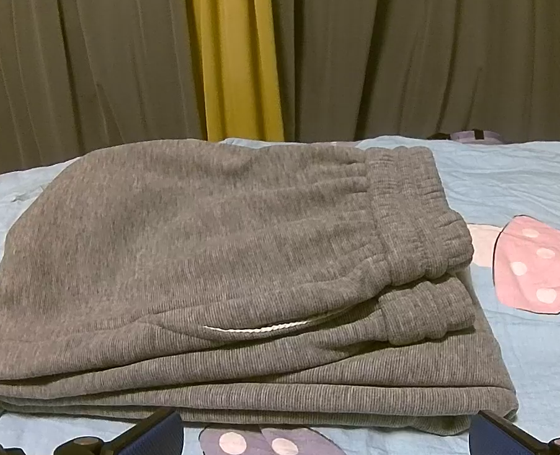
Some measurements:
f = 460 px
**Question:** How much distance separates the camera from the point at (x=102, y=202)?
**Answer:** 31.5 centimetres from the camera.

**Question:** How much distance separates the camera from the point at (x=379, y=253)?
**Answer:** 23.6 centimetres from the camera.

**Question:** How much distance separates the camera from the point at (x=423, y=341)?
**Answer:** 22.3 centimetres from the camera.

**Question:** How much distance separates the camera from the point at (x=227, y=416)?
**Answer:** 21.0 centimetres from the camera.

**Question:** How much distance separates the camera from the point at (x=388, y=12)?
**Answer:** 114.0 centimetres from the camera.

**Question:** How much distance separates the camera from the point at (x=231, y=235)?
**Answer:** 28.3 centimetres from the camera.

